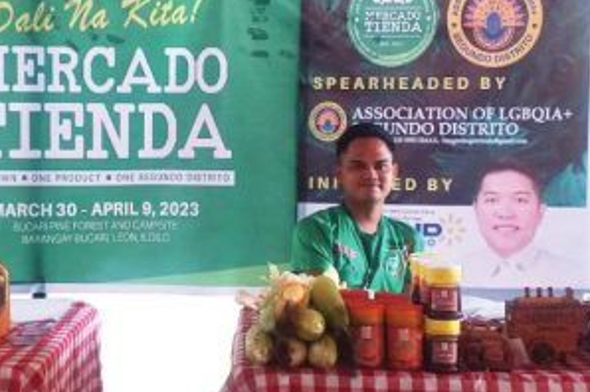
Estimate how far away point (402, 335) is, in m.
2.381
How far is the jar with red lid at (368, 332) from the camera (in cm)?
237.1
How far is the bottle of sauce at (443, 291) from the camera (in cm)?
239.8
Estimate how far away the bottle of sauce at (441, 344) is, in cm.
236.1
